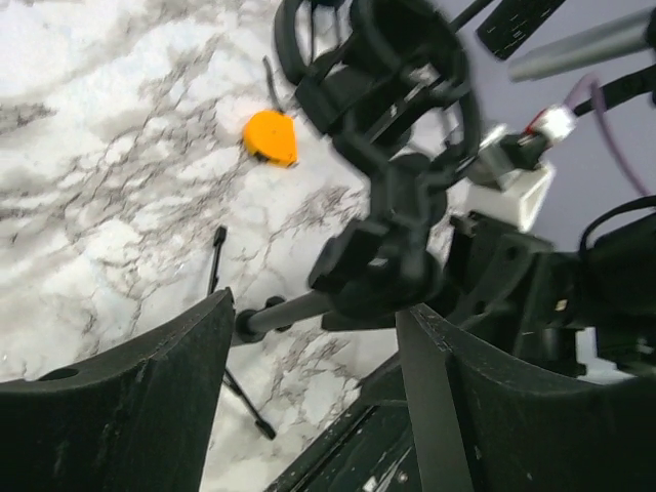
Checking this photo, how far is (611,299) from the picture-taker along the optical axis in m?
0.257

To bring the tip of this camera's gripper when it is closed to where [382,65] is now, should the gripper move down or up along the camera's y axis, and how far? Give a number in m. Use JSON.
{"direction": "up", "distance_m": 0.092}

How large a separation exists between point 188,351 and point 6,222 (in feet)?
0.942

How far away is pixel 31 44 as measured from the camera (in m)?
0.337

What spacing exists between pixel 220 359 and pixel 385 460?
372 mm

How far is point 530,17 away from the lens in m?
0.334

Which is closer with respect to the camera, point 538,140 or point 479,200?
point 538,140

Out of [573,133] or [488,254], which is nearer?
[488,254]

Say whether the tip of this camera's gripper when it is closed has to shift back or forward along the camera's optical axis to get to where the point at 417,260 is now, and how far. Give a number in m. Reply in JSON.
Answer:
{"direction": "back", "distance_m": 0.021}

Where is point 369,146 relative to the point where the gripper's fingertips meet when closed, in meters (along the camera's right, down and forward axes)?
(0.021, -0.059, 0.006)

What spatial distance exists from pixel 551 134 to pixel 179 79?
0.351 metres

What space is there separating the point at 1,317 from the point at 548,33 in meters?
0.721

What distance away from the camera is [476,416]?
0.069m

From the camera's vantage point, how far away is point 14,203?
304 mm

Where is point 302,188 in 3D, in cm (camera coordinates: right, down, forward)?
(-3.2, -7.2, 46.2)

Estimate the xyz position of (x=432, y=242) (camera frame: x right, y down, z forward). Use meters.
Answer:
(0.143, -0.012, 0.569)

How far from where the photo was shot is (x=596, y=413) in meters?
0.043

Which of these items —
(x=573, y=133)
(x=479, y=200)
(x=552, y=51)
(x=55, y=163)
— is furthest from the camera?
(x=573, y=133)

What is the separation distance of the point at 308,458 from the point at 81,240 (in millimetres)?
285

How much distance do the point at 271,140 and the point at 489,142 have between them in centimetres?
25.7

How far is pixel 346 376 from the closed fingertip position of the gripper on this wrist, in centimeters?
31.0

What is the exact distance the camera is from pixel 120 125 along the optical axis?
0.363m

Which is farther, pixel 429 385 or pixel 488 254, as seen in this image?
pixel 488 254

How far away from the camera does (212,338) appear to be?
125 millimetres

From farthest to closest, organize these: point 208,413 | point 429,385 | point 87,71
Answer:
point 87,71, point 208,413, point 429,385

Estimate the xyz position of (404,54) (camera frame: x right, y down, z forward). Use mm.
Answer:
(29, -77, 157)

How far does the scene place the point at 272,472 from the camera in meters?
0.366
